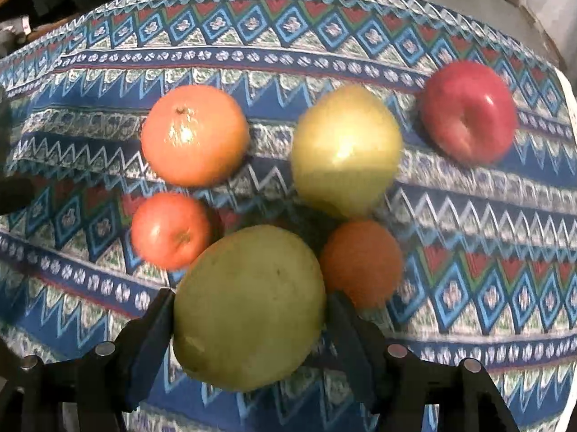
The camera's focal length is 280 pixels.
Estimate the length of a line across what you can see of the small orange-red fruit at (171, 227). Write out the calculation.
Actual span ≈ 4.5 cm
Edges: (142, 257), (198, 201)
Apparent span = √((198 − 142)² + (257 − 201)²) = 79 px
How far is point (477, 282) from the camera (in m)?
0.14
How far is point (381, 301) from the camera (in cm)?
12.7
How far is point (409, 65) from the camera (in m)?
0.18
